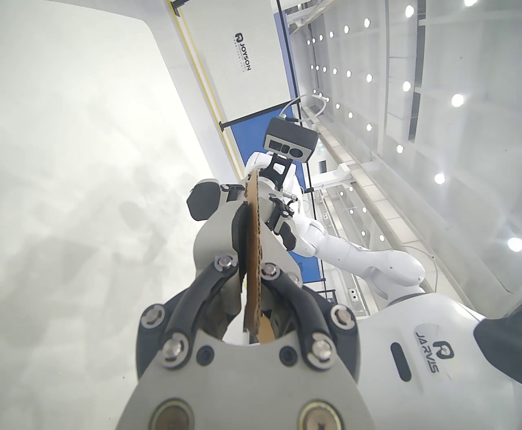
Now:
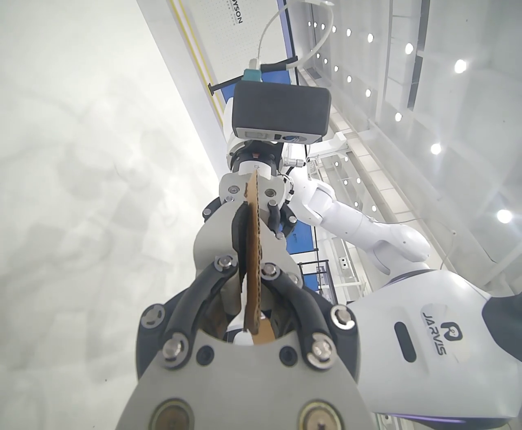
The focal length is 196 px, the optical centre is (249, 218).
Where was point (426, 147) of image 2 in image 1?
[430, 177]
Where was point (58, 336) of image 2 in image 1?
[84, 328]
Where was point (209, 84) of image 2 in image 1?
[220, 122]
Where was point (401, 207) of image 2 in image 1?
[409, 236]
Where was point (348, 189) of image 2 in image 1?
[354, 218]
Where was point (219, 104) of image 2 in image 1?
[228, 139]
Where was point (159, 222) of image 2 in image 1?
[171, 241]
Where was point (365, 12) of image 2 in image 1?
[363, 56]
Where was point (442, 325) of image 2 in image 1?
[434, 344]
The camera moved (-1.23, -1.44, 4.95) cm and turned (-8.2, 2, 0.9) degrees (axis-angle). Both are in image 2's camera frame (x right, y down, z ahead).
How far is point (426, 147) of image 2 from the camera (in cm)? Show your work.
Same point in image 1: (430, 177)
Lens distortion: too large to triangulate
Estimated depth ~ 381.1 cm
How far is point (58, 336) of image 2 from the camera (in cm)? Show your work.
Same point in image 1: (84, 328)
Lens distortion: too large to triangulate
Estimated depth ~ 17.1 cm
